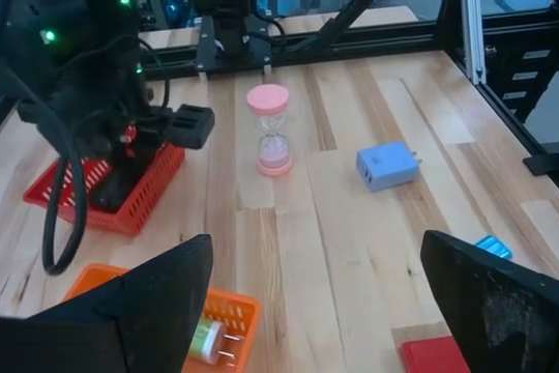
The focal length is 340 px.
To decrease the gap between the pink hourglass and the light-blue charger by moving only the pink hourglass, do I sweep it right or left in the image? right
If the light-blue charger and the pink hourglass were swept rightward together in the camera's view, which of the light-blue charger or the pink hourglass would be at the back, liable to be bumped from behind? the pink hourglass
